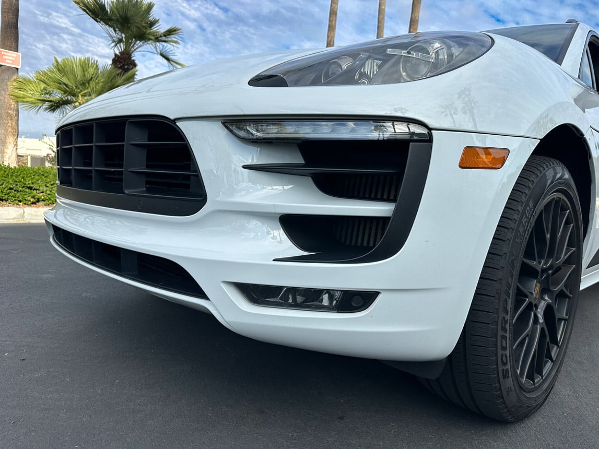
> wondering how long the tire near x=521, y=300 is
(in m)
approx. 0.74 m
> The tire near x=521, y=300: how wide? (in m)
approx. 0.29 m
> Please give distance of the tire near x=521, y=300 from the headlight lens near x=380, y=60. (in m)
approx. 0.81 m
